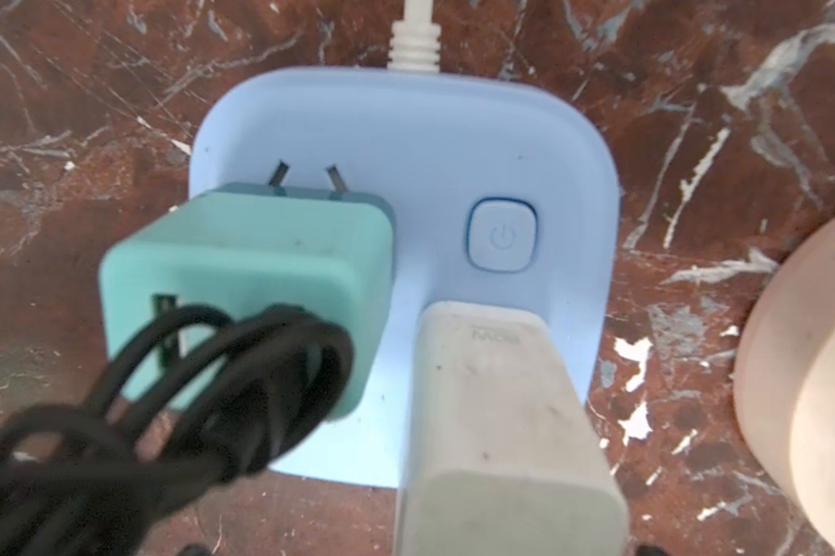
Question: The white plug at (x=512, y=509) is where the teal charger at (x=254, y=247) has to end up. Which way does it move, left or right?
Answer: right

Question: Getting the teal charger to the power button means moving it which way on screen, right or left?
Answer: right

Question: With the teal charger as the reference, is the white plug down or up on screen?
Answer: down

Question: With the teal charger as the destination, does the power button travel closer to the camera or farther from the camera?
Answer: closer

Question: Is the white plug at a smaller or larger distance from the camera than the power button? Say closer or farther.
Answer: closer

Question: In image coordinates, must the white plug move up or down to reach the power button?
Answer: up

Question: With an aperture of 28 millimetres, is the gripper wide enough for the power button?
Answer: Yep.

